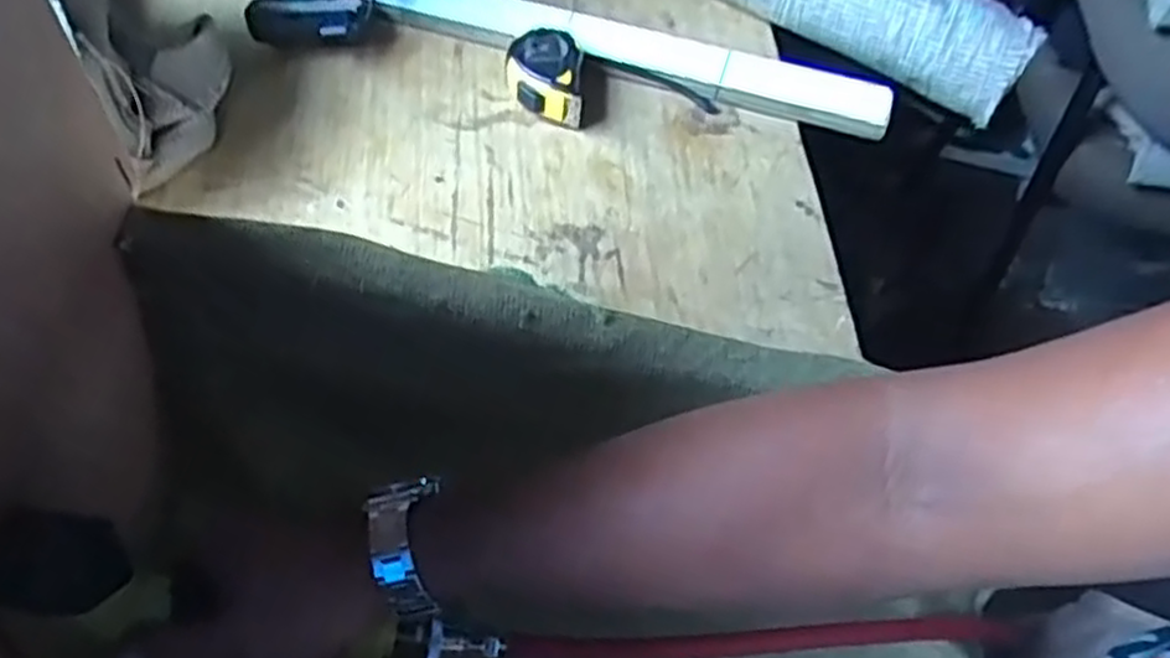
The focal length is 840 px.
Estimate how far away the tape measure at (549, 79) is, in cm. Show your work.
Edge pixels: (553, 28), (553, 124)
True size: about 8.6 cm
Size in the image = 124 - 28 = 96 px
Distance = focal length * true size / size in the image = 840 * 8.6 / 96 = 75.2 cm
